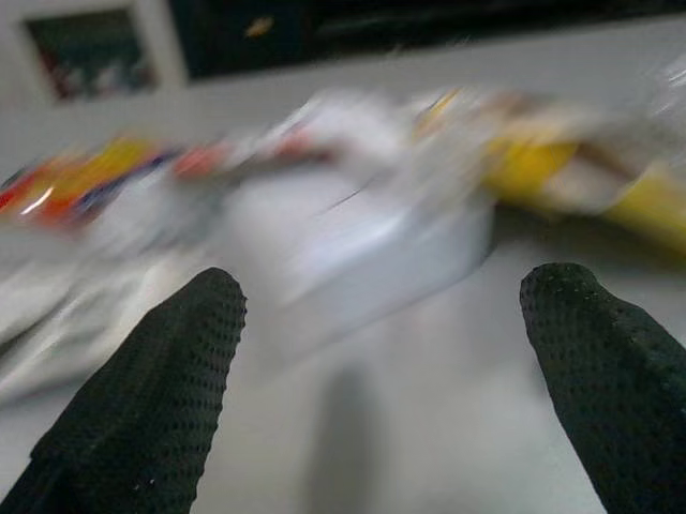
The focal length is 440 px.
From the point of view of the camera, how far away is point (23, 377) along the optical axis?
0.163 meters

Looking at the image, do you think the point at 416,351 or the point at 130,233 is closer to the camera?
the point at 416,351

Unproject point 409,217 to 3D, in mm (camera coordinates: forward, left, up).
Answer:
(186, -28, 16)

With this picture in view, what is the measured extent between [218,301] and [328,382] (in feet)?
0.252

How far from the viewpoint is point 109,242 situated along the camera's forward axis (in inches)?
9.38

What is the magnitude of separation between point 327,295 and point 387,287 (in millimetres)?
26

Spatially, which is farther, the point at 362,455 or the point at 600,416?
the point at 362,455

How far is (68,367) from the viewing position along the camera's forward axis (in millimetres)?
165

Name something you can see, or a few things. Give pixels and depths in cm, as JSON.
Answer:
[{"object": "white wrappers", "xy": [364, 245], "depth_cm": 17.4}]

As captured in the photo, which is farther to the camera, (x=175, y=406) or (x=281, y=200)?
(x=281, y=200)

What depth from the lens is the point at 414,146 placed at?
213 mm

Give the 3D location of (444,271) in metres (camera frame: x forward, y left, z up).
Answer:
(0.194, -0.045, -0.007)

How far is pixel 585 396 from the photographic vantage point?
0.246 ft

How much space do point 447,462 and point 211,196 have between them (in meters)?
0.185

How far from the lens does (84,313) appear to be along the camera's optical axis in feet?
0.627

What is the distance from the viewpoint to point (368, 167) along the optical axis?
0.218m

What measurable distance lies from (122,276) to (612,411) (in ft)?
0.685

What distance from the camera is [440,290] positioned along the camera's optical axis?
18.5 cm
